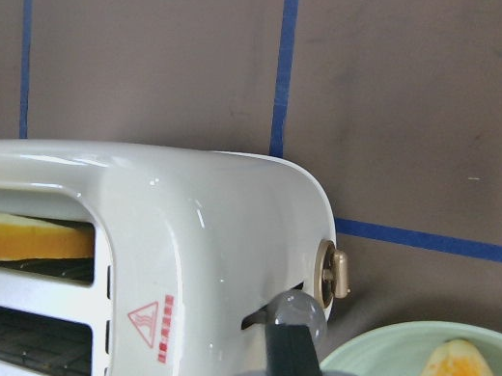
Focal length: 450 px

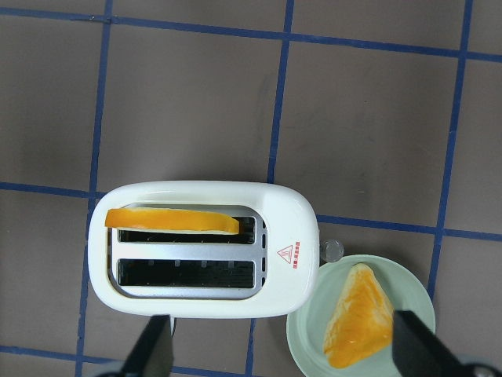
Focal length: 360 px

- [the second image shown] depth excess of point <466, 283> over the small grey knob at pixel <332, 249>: 13.9 centimetres
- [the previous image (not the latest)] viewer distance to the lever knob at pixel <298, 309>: 16.8 centimetres
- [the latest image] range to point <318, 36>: 48.9 centimetres
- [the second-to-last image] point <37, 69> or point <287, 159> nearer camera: point <287, 159>
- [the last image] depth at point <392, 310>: 47.9 centimetres
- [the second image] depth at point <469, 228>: 49.9 centimetres
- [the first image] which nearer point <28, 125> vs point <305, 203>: point <305, 203>
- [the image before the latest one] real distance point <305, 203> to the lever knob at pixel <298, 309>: 8.7 centimetres
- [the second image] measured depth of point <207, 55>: 49.4 centimetres
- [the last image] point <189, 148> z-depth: 50.2 centimetres
